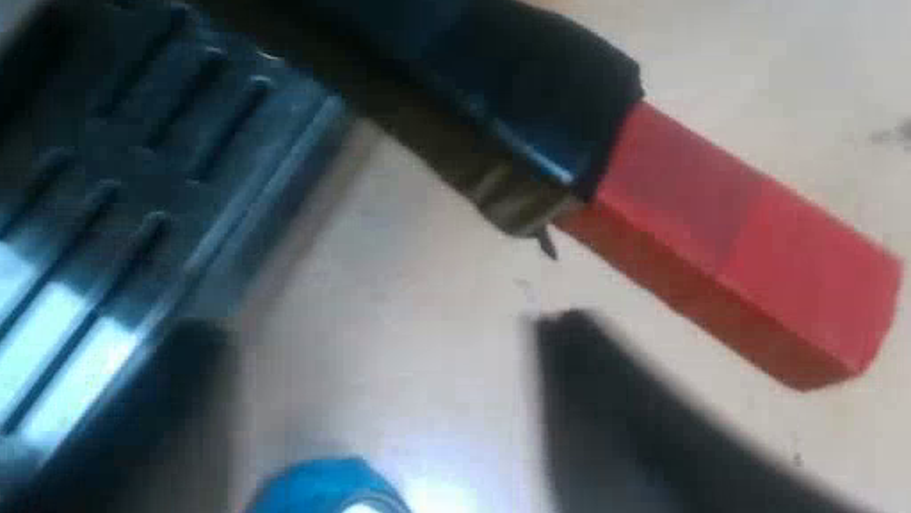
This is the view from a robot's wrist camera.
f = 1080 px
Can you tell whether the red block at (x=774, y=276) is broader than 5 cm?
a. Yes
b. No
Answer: b
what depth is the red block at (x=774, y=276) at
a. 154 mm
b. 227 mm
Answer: a
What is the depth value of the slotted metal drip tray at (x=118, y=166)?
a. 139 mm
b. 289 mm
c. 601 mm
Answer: b
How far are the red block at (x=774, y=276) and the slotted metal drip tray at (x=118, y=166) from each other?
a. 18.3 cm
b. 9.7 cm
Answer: a
